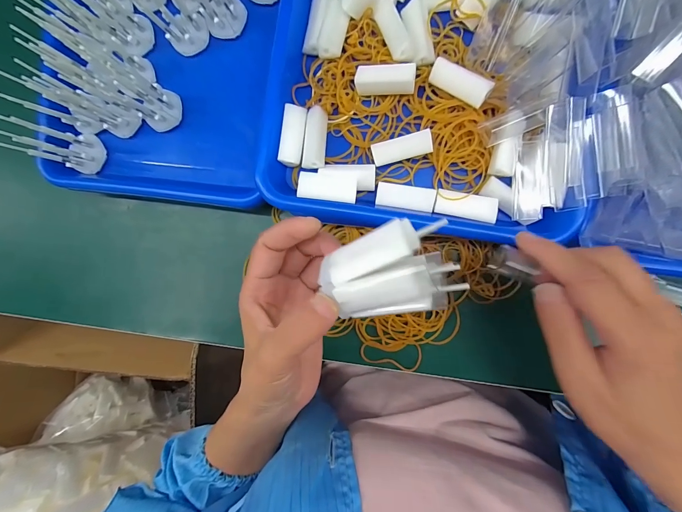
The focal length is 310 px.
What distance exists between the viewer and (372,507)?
0.607ft

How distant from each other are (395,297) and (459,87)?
0.177m

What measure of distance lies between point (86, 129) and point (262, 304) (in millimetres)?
280

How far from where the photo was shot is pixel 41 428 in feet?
1.700

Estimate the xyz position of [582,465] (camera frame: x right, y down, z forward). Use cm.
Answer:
(17.2, 14.9, 22.3)

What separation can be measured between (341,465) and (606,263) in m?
0.203

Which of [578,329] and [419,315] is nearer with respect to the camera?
[578,329]

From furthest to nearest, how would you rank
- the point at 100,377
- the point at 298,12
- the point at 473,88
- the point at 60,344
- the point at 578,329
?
the point at 100,377 > the point at 60,344 > the point at 298,12 > the point at 473,88 > the point at 578,329

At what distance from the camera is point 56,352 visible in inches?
17.64

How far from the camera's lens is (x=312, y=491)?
184 mm

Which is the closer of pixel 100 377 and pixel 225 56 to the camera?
pixel 225 56

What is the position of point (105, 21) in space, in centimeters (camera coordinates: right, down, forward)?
(-21.6, -21.5, 28.8)

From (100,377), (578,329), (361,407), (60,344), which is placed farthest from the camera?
(100,377)

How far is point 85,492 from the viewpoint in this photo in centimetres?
36.1

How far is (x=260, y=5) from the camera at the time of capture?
0.968 ft

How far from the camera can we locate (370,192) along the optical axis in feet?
0.847

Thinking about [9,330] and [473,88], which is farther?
[9,330]

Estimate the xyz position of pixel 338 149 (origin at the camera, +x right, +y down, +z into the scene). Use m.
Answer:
(-0.002, -0.088, 0.261)

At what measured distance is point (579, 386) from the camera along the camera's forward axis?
7.00 inches

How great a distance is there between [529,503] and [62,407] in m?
0.698

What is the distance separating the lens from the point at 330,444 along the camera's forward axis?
223 millimetres

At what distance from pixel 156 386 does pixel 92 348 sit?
249 mm

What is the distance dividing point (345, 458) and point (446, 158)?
0.754 feet
